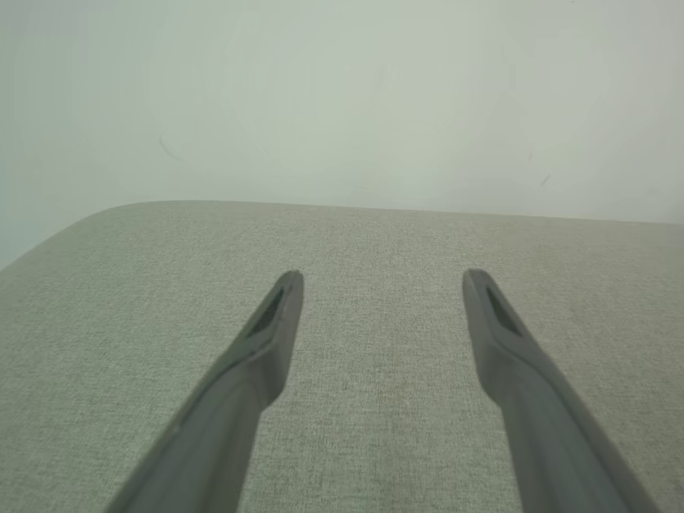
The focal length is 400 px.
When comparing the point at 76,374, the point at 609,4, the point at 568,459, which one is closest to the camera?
the point at 568,459

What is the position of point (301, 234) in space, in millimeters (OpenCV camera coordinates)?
(-39, -21, 404)

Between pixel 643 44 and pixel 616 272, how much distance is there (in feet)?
1.302

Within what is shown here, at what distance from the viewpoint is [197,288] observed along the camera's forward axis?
321mm

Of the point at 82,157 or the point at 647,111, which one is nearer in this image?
the point at 647,111

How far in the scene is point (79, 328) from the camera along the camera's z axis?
288mm

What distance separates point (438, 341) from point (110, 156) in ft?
2.020

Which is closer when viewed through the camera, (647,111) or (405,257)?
(405,257)

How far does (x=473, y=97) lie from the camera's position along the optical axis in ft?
1.871

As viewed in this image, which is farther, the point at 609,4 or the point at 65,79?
the point at 65,79

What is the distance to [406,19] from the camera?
0.535m

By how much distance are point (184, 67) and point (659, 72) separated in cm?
67.9

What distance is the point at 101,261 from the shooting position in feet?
1.220

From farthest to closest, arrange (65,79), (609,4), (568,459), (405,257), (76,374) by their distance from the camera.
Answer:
(65,79)
(609,4)
(405,257)
(76,374)
(568,459)

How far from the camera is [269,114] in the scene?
60.6cm

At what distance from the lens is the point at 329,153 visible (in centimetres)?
62.5

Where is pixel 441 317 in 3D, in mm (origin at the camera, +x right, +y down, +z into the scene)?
(72, 44, 279)

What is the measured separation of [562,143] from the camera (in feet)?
1.919

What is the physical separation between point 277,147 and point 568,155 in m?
0.453

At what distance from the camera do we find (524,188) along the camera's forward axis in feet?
2.043

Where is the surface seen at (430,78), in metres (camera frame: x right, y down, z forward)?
(0.127, -0.254, 0.564)

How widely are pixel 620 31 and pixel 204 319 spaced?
637mm

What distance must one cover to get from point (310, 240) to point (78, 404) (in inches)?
8.71
